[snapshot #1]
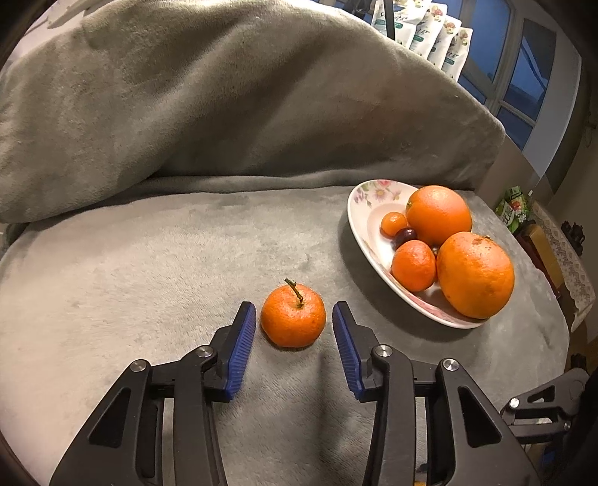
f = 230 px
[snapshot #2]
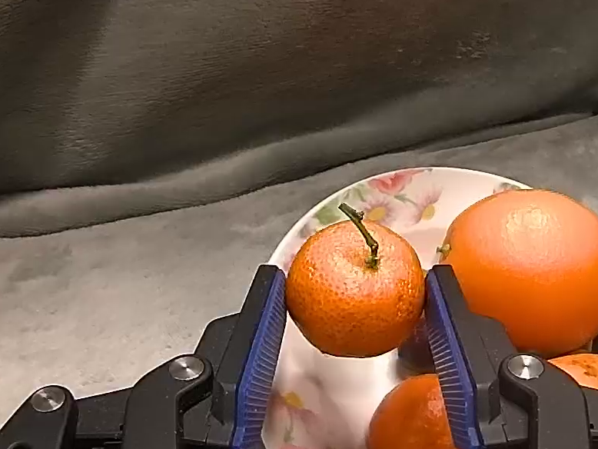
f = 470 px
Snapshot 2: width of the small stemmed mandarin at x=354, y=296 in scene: 3.6 centimeters.
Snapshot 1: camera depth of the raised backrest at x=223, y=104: 15.3 centimeters.
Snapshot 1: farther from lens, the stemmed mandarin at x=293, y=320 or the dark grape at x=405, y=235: The dark grape.
